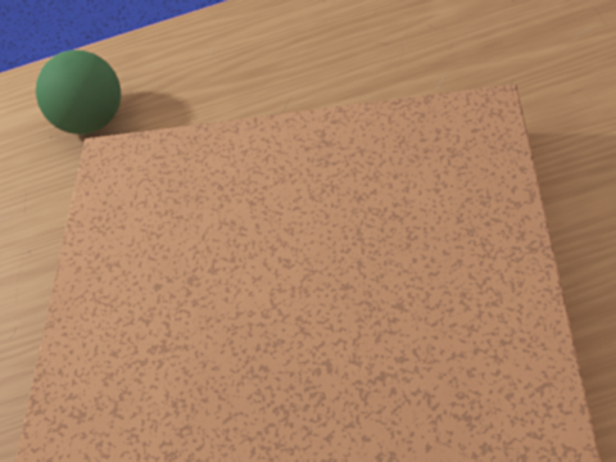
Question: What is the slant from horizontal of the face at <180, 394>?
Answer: 0°

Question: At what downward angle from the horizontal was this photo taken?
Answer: 51°

